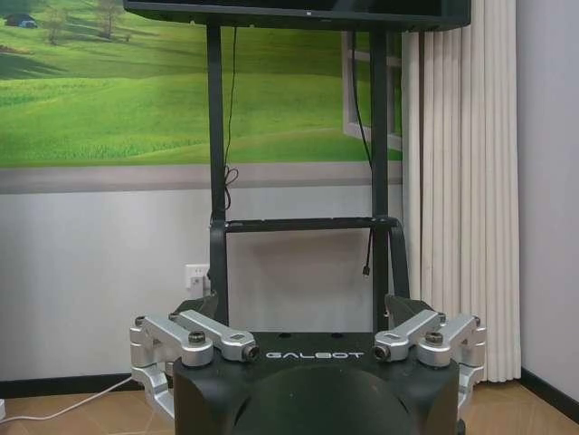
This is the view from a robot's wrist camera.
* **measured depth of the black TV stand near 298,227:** 96 centimetres.
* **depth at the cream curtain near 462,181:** 114 centimetres.
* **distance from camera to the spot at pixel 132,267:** 121 centimetres.
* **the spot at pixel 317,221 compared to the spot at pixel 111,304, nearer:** The spot at pixel 317,221.
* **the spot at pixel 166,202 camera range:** 121 centimetres.
